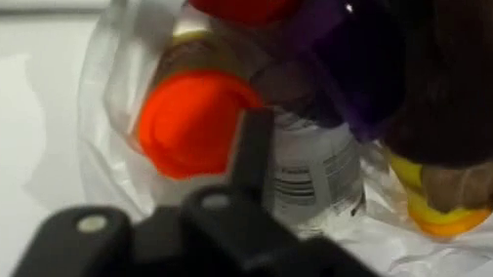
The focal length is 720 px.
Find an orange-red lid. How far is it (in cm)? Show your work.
Location: (198, 101)
Opposite edges: (164, 173), (221, 71)
Size in the image = √((221 − 164)² + (173 − 71)²) = 117 px
Real size ≈ 4.9 cm
Distance = focal length × real size / size in the image = 720 × 4.9 / 117 = 30.2 cm
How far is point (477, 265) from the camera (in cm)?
39.9
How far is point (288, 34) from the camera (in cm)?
28.3
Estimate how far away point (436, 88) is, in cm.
23.5
